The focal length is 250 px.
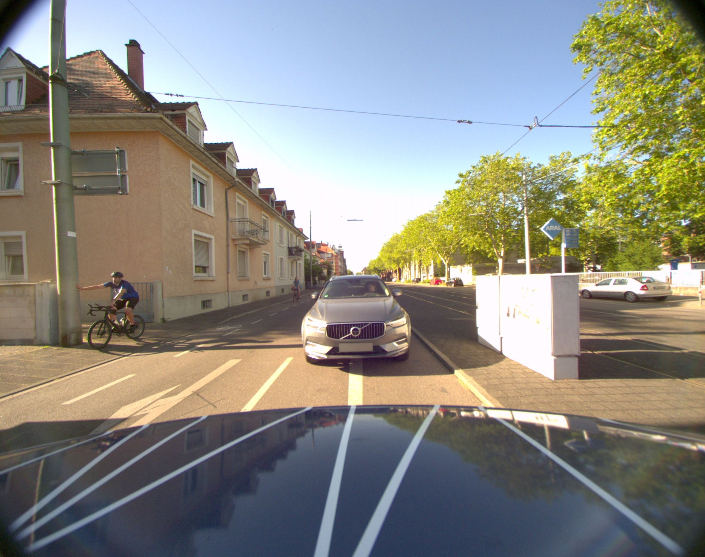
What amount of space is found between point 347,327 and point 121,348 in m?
6.59

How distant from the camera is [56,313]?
577cm

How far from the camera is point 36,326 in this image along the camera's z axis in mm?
5772

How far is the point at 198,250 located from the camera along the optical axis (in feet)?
38.7

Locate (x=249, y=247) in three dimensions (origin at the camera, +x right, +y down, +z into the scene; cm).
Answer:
(-711, -230, 1683)

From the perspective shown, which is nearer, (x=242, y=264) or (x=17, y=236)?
(x=17, y=236)

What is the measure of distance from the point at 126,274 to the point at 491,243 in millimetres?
36895

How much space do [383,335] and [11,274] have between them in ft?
49.1

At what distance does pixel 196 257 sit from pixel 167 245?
81.5 inches

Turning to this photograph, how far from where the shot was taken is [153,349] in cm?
657

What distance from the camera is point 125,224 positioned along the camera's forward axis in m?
9.21

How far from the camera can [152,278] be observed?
927cm

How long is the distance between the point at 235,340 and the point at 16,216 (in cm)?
1011

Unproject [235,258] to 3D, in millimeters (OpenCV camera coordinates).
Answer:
(-7168, -1388, 14945)

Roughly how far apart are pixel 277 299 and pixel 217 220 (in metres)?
8.66

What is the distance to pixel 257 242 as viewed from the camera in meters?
15.8

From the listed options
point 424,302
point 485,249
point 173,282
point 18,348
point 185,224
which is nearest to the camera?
point 18,348

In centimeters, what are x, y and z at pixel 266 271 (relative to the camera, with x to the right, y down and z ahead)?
(-733, -85, 2087)

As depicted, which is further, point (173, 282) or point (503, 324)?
point (173, 282)

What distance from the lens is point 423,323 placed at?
8.41m

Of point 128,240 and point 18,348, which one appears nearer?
point 18,348

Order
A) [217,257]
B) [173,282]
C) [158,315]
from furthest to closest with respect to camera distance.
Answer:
[217,257] > [173,282] > [158,315]

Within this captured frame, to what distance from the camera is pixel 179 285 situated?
10.2m
